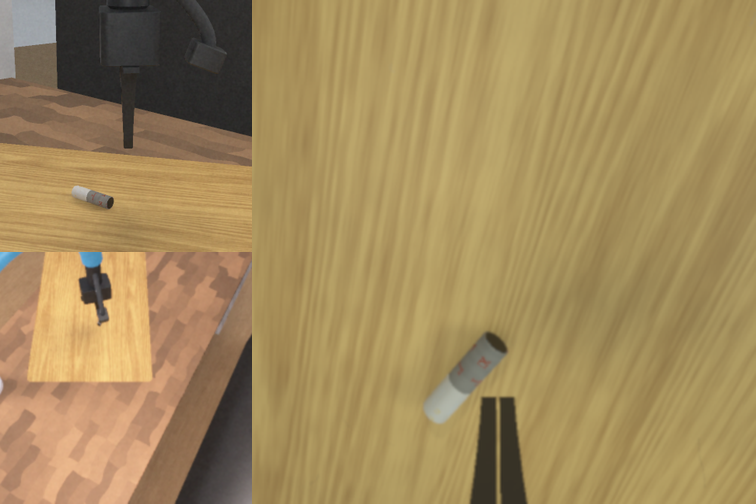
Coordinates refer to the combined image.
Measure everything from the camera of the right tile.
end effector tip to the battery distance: 6.9 cm
